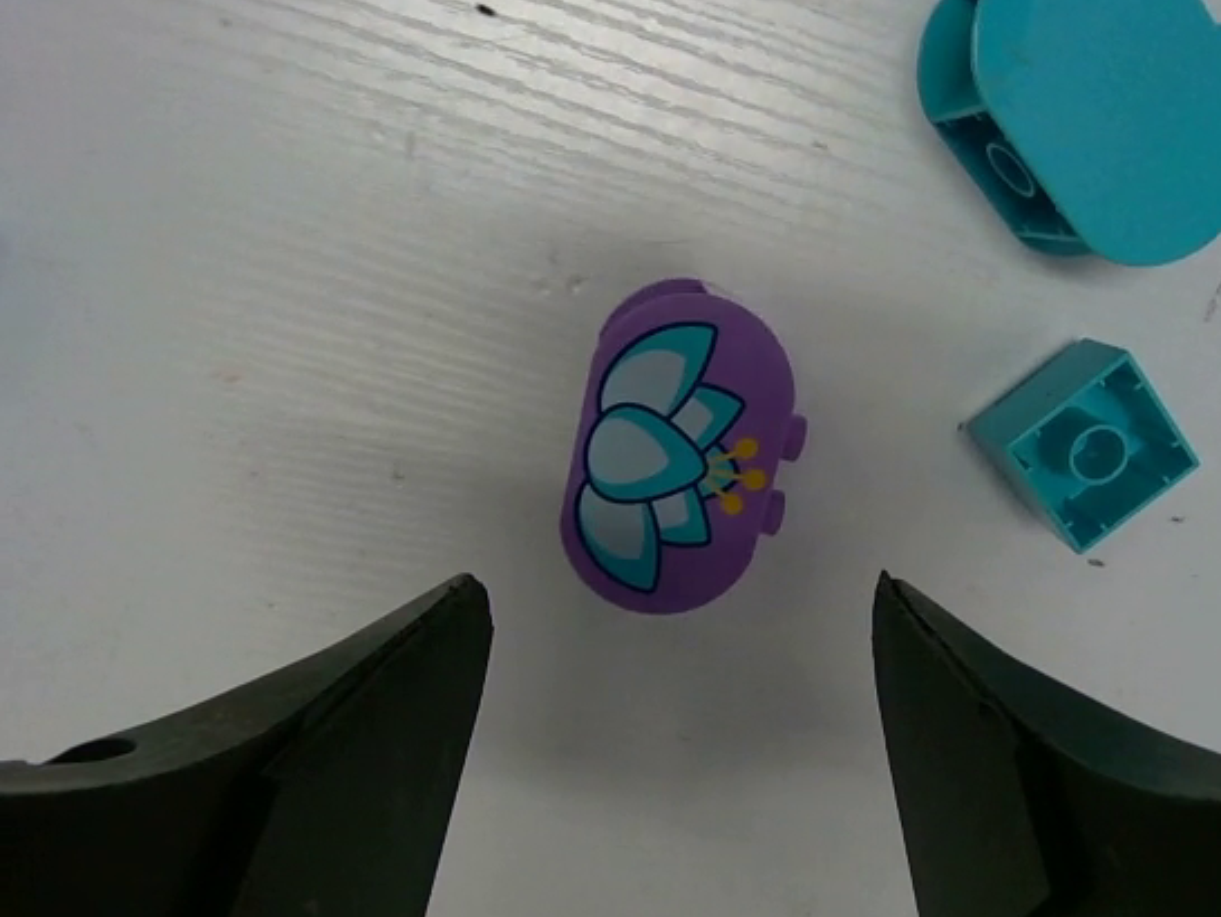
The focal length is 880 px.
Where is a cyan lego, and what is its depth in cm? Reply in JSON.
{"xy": [1081, 437], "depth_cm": 18.1}
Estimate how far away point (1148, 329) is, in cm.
19.7
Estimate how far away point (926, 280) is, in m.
0.189
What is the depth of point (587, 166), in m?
0.176
